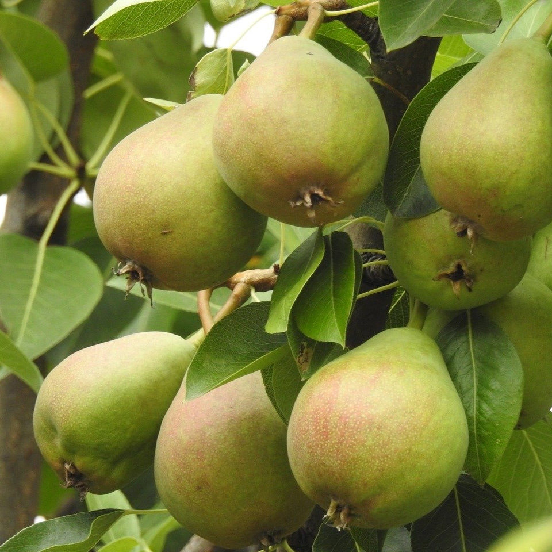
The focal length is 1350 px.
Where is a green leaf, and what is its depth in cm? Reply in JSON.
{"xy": [483, 386], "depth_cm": 53.1}
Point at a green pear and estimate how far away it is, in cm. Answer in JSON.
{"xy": [379, 433], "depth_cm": 47.5}
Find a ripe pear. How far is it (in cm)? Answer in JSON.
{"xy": [173, 204], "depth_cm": 52.9}
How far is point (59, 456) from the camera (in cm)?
60.2
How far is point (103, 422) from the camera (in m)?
0.59
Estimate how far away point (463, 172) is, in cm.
48.5
